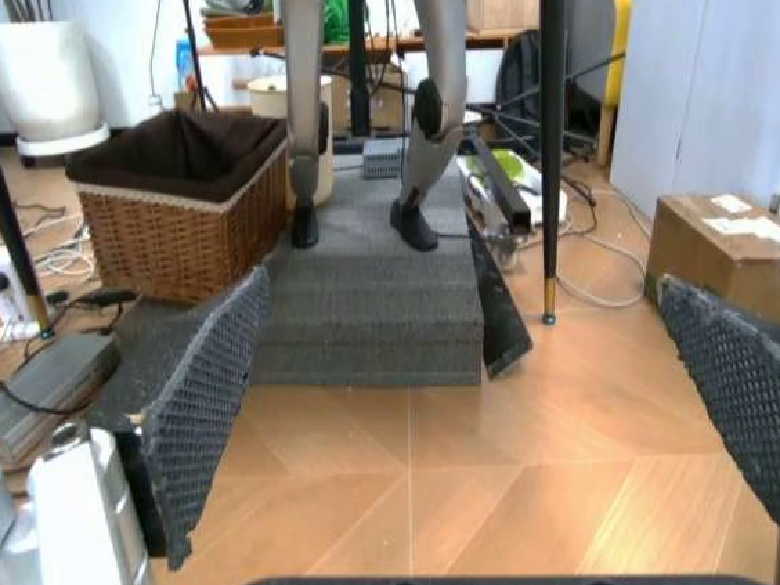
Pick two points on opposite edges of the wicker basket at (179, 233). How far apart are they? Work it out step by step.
Actual span ~ 41.4 cm
Edges: (94, 250), (283, 214)
Apparent span = sqrt((283 - 94)**2 + (250 - 214)**2) = 192 px
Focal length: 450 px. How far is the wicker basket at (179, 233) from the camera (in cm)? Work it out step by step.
Distance = focal length * actual span / apparent span = 450 * 41.4 / 192 = 97.0 cm
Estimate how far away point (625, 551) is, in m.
0.623
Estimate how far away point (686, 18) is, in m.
1.224
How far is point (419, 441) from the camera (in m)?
0.795
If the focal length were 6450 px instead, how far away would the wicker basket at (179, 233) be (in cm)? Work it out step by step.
Distance = focal length * actual span / apparent span = 6450 * 41.4 / 192 = 1390.8 cm
